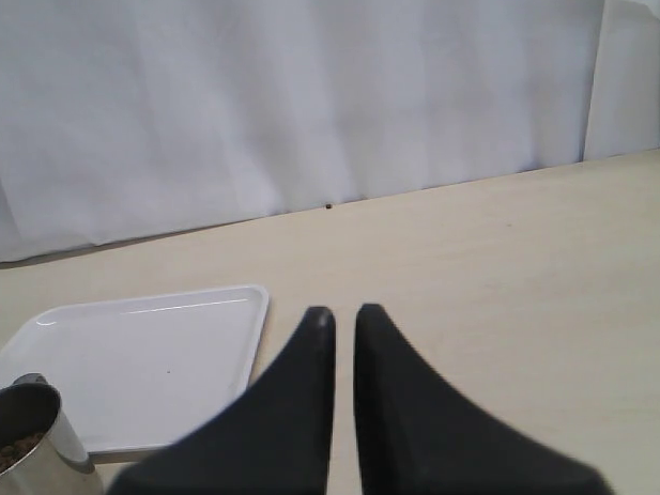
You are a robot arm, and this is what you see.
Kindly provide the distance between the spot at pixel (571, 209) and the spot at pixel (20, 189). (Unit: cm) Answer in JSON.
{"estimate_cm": 65.1}
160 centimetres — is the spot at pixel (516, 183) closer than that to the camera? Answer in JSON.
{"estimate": true}
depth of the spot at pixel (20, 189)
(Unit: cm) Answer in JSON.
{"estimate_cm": 64.9}
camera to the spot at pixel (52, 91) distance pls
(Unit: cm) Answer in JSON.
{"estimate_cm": 59.0}
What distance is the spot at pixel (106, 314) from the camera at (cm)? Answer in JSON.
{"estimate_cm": 55.1}
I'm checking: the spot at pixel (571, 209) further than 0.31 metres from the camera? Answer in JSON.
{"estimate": true}
